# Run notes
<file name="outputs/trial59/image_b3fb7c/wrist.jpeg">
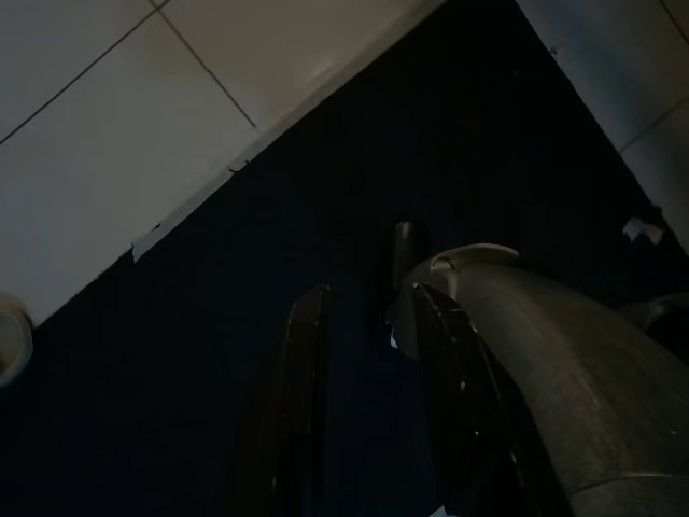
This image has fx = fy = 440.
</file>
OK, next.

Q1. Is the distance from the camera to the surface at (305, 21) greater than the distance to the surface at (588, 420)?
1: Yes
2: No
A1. 1: Yes

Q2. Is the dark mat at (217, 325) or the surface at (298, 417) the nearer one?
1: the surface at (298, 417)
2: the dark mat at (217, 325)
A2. 1: the surface at (298, 417)

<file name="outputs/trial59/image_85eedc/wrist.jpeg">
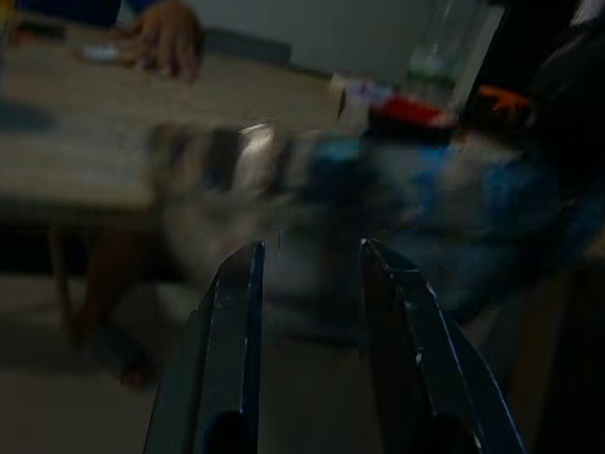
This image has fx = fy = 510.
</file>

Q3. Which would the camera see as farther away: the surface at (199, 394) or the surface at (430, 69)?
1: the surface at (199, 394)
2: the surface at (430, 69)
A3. 2: the surface at (430, 69)

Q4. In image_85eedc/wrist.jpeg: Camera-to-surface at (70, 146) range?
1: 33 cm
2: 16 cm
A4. 1: 33 cm

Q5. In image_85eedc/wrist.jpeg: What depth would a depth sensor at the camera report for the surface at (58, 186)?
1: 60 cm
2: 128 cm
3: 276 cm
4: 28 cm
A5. 4: 28 cm

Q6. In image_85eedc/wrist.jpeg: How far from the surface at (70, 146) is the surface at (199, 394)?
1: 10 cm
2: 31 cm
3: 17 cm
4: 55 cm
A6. 2: 31 cm

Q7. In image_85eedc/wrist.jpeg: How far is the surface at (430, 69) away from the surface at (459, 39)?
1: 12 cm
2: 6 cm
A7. 2: 6 cm

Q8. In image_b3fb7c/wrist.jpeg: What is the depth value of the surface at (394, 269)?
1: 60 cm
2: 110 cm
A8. 1: 60 cm

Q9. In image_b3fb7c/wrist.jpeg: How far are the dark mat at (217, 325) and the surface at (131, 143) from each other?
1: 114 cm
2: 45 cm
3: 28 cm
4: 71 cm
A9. 3: 28 cm

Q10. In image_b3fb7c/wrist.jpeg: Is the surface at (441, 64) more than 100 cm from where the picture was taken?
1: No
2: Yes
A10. 1: No

